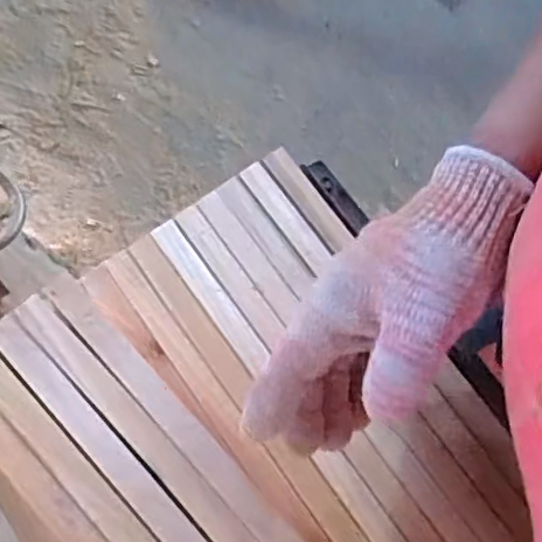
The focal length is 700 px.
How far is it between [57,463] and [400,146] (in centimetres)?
141.0

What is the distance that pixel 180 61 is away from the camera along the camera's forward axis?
64.81 inches

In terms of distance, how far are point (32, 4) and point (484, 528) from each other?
5.431 ft

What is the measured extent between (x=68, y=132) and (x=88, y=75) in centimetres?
16.7

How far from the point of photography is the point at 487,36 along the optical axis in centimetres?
177.1

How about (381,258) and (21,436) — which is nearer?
(381,258)

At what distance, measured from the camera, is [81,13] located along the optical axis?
171.8 centimetres

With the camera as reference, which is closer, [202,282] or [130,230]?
[202,282]

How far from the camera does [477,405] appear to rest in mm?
475

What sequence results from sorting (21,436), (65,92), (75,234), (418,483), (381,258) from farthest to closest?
(65,92)
(75,234)
(418,483)
(21,436)
(381,258)

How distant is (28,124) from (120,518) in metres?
1.376

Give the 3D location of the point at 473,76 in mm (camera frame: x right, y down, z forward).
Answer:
(501, -483, 1750)

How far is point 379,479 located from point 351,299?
0.176 metres

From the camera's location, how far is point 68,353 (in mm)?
401

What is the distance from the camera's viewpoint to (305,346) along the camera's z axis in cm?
33.8

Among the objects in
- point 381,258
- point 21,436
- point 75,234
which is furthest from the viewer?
point 75,234

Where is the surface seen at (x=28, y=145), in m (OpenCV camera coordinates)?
(-0.554, -0.287, 1.555)

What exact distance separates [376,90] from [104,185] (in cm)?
70.7

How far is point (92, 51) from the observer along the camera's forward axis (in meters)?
1.672

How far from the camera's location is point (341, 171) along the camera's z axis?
5.420ft

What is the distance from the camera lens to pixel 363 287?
327 millimetres

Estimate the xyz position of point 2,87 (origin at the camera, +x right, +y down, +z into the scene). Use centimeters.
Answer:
(-63.1, -43.3, 159.5)
